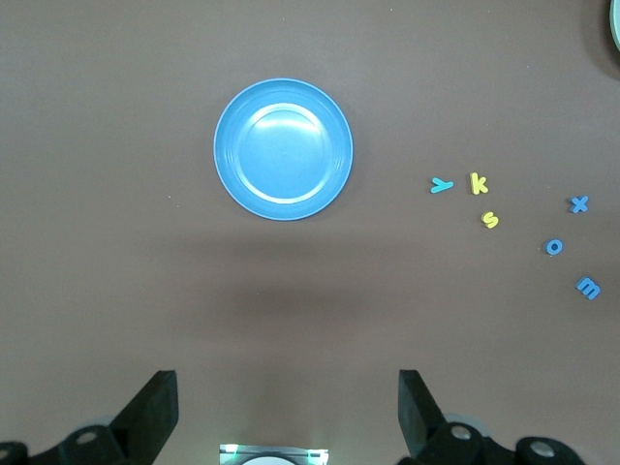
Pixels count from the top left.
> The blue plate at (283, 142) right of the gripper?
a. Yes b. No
b. No
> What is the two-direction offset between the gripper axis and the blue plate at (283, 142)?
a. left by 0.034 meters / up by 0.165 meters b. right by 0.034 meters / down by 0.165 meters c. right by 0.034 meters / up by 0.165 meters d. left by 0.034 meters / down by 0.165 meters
a. left by 0.034 meters / up by 0.165 meters
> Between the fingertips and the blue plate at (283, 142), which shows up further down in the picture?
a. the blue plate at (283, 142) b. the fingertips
b. the fingertips
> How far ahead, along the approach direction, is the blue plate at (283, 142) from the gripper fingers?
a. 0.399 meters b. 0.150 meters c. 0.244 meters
a. 0.399 meters
